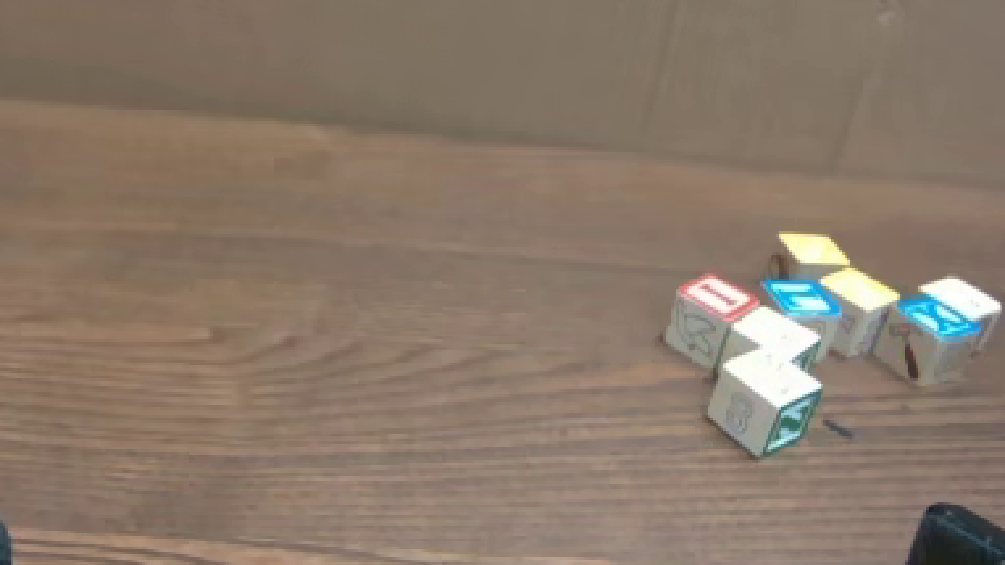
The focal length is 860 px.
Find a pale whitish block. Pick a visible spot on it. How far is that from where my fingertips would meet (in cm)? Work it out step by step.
Where the fingertips would meet: at (437, 551), depth ≈ 9.5 cm
Pale whitish block: at (766, 395), depth ≈ 34.9 cm
Forward = object depth - fingertip depth = 34.9 - 9.5 = 25.4 cm
Right of the fingertips ≈ 13.2 cm
Down from the fingertips ≈ 2.6 cm
Straight-line distance = √(forward² + right² + down²) = √(25.4² + 13.2² + 2.6²) = 28.7 cm
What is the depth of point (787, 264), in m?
0.457
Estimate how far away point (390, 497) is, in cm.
32.0
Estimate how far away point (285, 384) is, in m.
0.370
